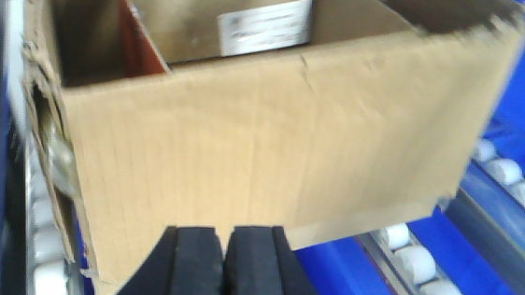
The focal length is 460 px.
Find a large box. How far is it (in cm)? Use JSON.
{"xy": [282, 146], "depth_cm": 29.7}
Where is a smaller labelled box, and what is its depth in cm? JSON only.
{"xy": [235, 15], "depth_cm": 46.8}
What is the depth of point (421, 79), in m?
0.279
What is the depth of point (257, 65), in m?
0.247
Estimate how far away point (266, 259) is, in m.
0.095
